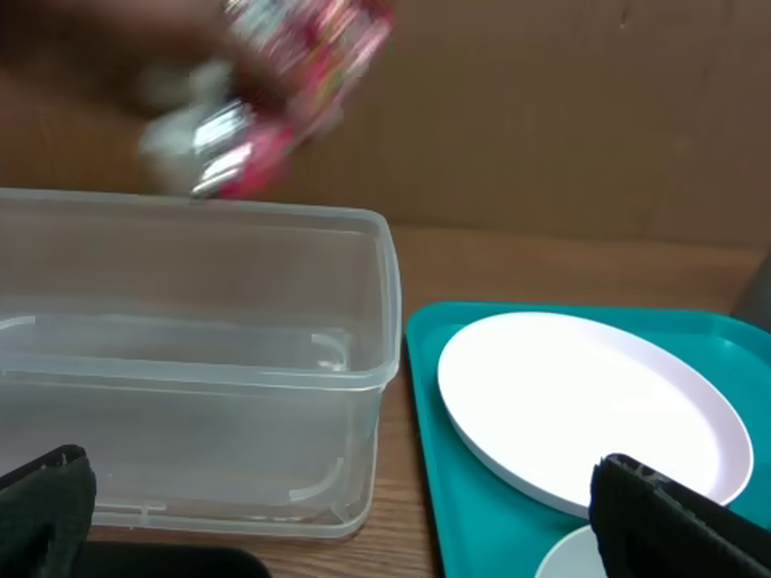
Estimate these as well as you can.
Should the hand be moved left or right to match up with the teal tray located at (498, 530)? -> Right.
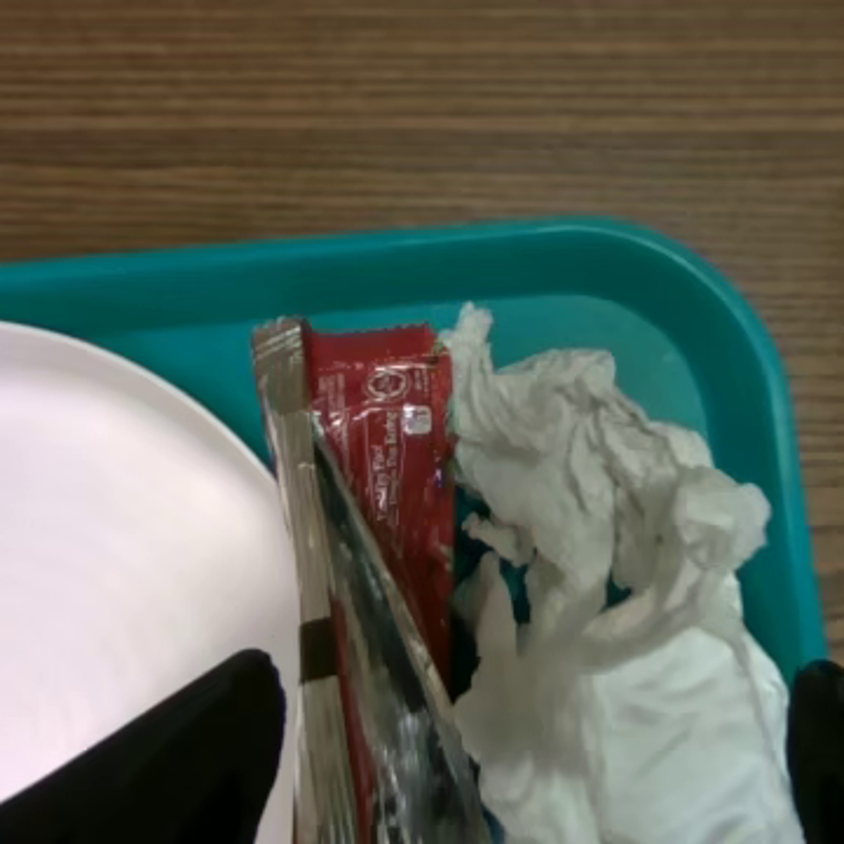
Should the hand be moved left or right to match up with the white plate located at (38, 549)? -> Left.
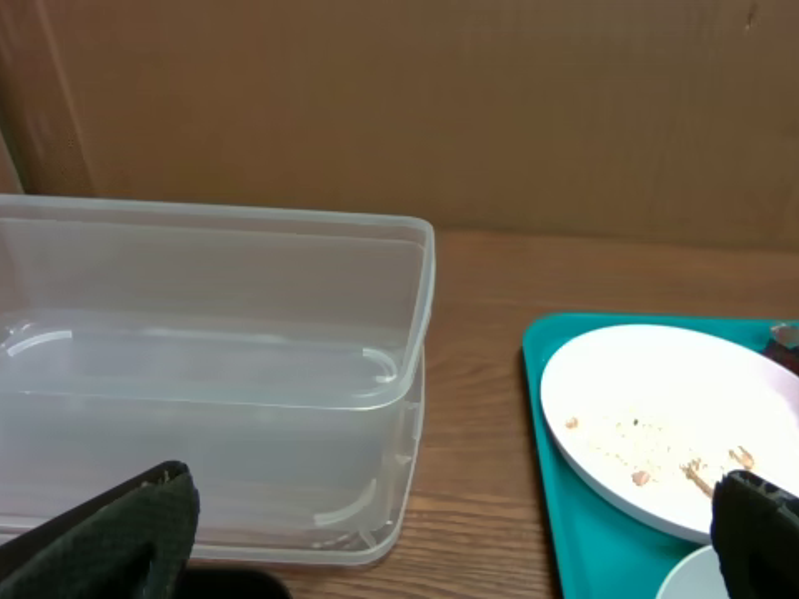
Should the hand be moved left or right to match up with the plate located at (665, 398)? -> Right.
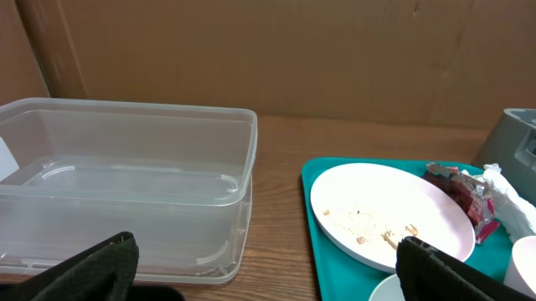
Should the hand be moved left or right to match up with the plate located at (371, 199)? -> Right.
